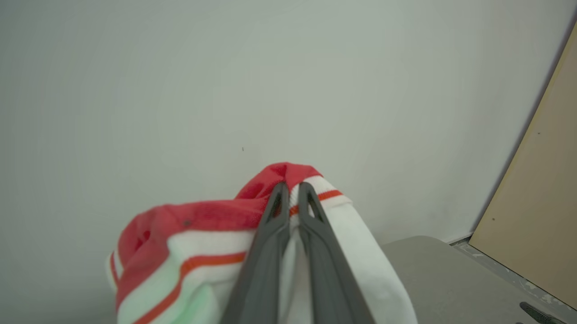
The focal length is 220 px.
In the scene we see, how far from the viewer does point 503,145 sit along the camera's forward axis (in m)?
0.98

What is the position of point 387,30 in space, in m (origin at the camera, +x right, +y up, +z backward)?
(0.234, 0.291, -0.503)

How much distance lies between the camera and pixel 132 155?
15.19 inches

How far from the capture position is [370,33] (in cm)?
48.6

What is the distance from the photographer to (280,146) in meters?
0.50

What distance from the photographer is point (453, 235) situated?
3.694 feet

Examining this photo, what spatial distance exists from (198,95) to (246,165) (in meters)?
0.17

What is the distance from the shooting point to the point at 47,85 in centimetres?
30.6

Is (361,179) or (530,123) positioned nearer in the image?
(361,179)

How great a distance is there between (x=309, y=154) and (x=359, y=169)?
18.9 cm

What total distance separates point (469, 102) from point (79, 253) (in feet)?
3.77

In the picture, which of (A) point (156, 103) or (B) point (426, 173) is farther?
(B) point (426, 173)

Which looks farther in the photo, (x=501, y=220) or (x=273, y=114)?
(x=501, y=220)

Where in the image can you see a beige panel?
(541, 203)

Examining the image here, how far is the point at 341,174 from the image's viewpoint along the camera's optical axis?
0.61 meters

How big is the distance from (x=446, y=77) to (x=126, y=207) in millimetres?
884

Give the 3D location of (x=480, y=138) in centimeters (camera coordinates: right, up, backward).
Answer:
(78.9, 7.0, -87.3)

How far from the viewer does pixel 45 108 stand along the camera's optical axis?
1.033ft
